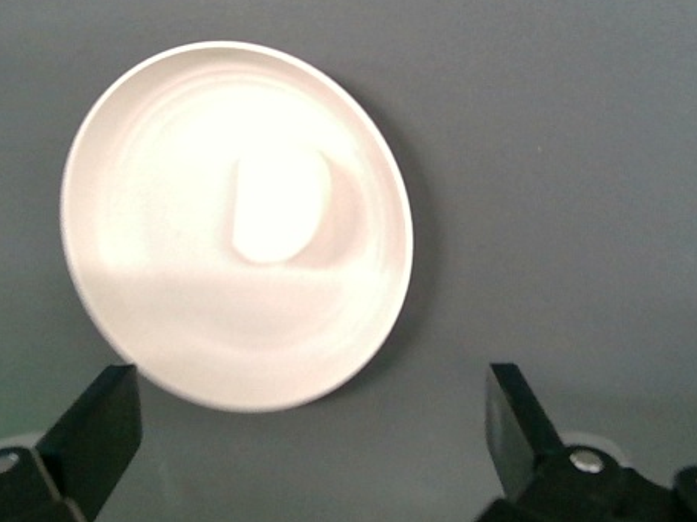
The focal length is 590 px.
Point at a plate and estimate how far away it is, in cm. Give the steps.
Position in the image: (239, 238)
Edges: (104, 94), (369, 358)
Span in pixels = √((369 - 104)² + (358 - 94)²) = 374 px
True span ≈ 19.4 cm
Depth = focal length × true span / span in pixels = 590 × 19.4 / 374 = 30.6 cm
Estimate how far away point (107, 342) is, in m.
0.36
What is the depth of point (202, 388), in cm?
32.6
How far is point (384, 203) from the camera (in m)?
0.29
